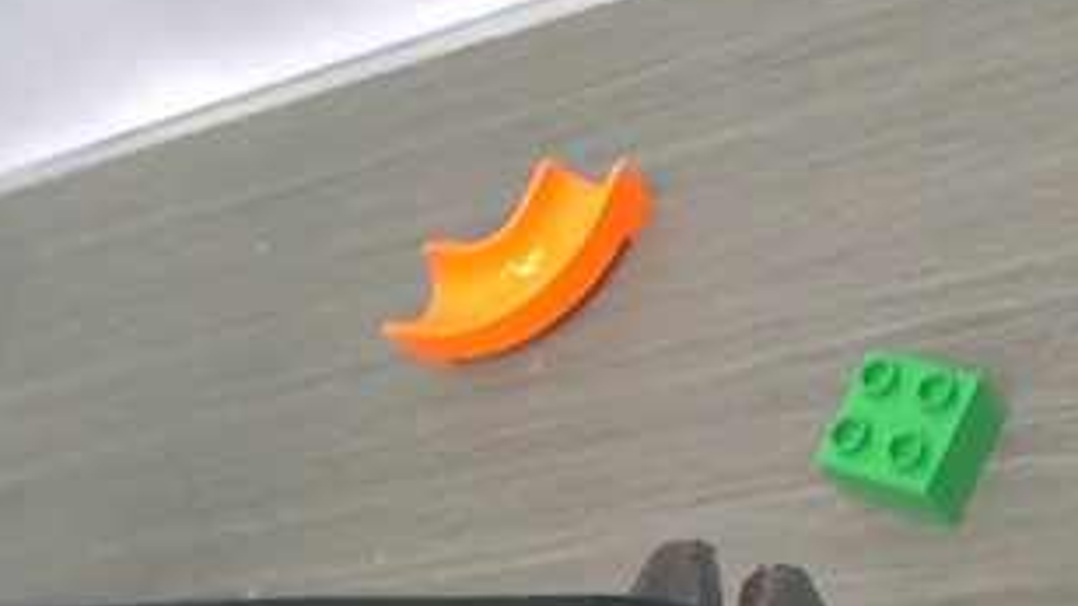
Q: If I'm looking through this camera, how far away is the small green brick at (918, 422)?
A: It's about 35.3 cm away.
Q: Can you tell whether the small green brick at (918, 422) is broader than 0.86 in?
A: yes
